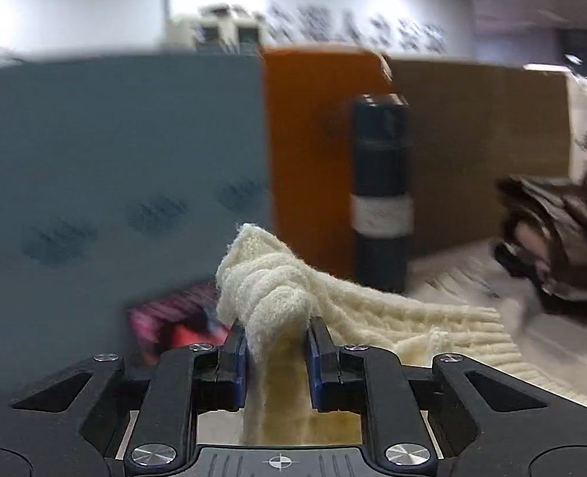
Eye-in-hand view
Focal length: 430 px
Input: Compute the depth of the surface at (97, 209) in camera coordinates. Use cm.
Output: Around 30.3 cm
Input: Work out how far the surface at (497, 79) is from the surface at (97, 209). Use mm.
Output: Around 589 mm
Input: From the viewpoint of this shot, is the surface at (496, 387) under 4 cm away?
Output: No
